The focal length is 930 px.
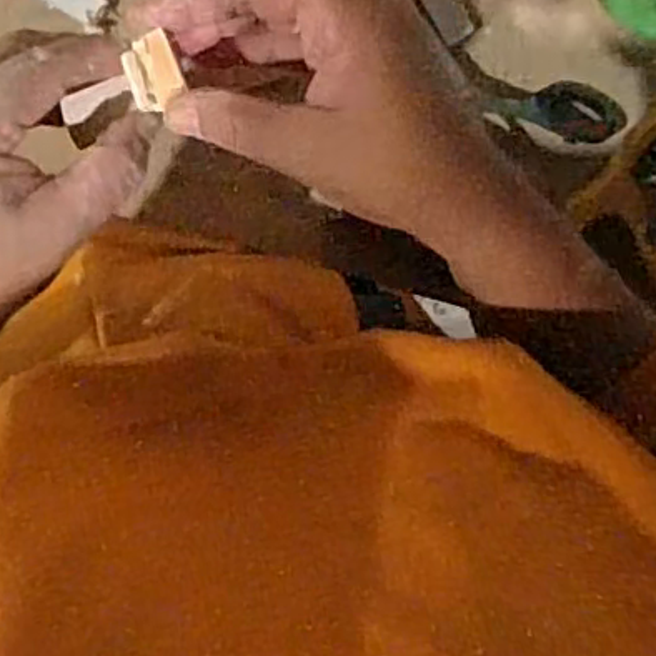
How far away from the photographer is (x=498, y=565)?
0.897 feet

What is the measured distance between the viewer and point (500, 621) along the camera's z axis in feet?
0.853

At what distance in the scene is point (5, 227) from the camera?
1.068 feet

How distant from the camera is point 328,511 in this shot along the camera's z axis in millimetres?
288

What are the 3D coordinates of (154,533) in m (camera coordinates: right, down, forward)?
(-0.052, 0.061, 0.279)

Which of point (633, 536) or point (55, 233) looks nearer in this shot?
point (633, 536)

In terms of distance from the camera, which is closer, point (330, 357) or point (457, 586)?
point (457, 586)

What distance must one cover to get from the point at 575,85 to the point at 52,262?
313mm

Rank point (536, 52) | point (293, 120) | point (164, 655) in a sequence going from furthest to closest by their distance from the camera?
point (536, 52)
point (293, 120)
point (164, 655)

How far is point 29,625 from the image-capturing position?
24.4cm

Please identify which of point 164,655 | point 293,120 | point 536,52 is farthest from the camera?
point 536,52

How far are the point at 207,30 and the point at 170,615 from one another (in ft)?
0.682

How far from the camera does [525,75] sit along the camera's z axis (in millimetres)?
511

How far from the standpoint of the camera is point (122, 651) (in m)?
0.245

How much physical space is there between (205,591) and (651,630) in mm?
121

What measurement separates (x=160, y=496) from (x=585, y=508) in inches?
5.08

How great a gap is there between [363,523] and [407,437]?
3.9cm

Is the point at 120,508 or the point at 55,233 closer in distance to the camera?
the point at 120,508

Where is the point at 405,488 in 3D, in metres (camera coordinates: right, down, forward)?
(0.023, 0.049, 0.294)

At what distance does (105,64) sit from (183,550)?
0.581 ft

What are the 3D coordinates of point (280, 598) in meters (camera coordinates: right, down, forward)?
(-0.014, 0.075, 0.264)

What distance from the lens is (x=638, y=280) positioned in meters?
0.517

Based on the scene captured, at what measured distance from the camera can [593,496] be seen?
0.296m
